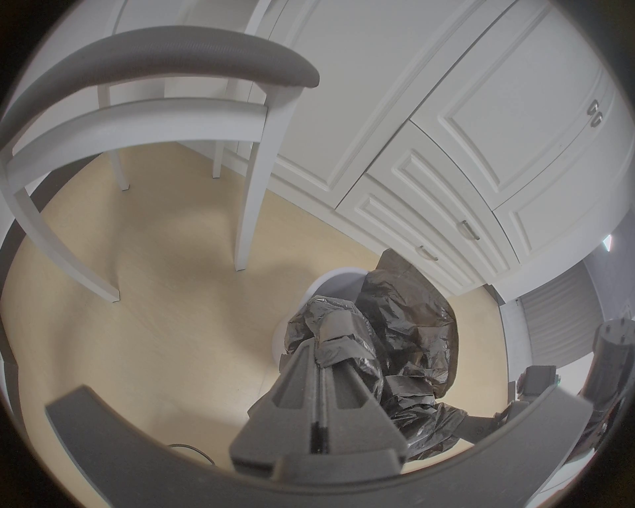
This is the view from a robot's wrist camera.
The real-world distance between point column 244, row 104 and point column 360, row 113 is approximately 354 mm.
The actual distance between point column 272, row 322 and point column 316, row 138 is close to 505 mm.
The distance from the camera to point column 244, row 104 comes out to 117 mm.
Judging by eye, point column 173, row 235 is 382 mm from the camera.
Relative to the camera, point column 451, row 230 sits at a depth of 487 mm.
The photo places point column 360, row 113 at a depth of 340 mm.
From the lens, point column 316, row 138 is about 421 mm away.
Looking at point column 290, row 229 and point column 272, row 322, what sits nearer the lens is point column 272, row 322.
